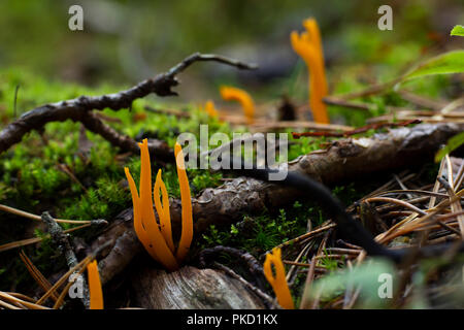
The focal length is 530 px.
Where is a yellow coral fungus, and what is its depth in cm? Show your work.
Location: (146, 212)
Opposite edges: (145, 139), (169, 269)
Span in pixels = sqrt((169 - 145)^2 + (269 - 139)^2) = 132 px
Physical span ≈ 4.6 cm
Depth = focal length * physical span / span in pixels = 530 * 4.6 / 132 = 18.5 cm
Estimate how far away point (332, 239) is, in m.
0.197
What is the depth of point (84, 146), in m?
0.255
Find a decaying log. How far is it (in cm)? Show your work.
Location: (191, 290)
Opposite edges: (132, 285), (262, 302)
Span in pixels = sqrt((262 - 132)^2 + (302 - 285)^2) = 131 px
Physical span ≈ 4.5 cm
Depth = focal length * physical span / span in pixels = 530 * 4.5 / 131 = 18.2 cm
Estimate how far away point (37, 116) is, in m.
0.219
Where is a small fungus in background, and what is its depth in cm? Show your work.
Location: (313, 66)
Opposite edges: (305, 20), (323, 123)
Span in pixels = sqrt((323 - 305)^2 + (123 - 20)^2) = 105 px
Physical span ≈ 5.7 cm
Depth = focal length * physical span / span in pixels = 530 * 5.7 / 105 = 28.8 cm
